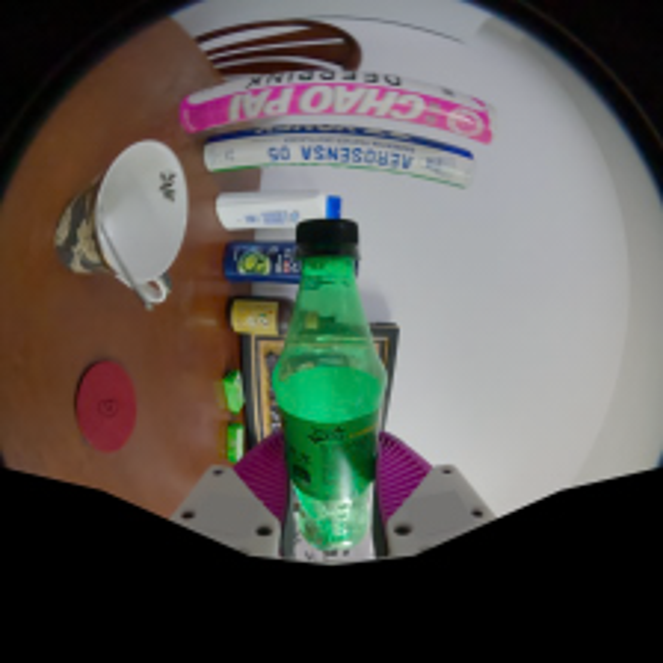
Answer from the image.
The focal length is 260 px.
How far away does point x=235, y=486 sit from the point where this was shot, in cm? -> 8.7 cm
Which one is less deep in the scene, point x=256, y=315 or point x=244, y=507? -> point x=244, y=507
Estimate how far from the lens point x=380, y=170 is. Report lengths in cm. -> 30.5 cm
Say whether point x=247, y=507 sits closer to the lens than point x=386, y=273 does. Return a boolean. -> true
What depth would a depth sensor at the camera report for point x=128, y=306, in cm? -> 20.1 cm
